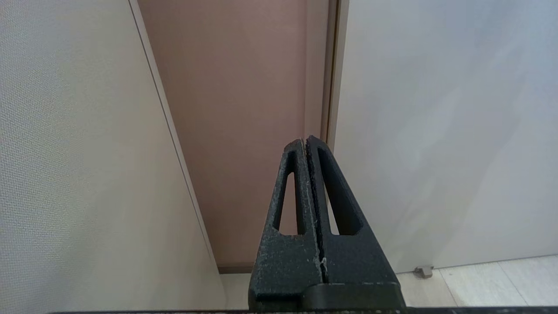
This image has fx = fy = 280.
[INFO] closer to viewer the pale floor at column 479, row 283 vs the point at column 83, row 244: point at column 83, row 244
[INFO] the point at column 35, row 58 z-depth (cm): 21
[INFO] the point at column 251, row 95 depth value (cm): 55
[INFO] the point at column 288, row 106 camera range (cm): 56
[INFO] the point at column 498, row 19 distance from lens (cm): 42
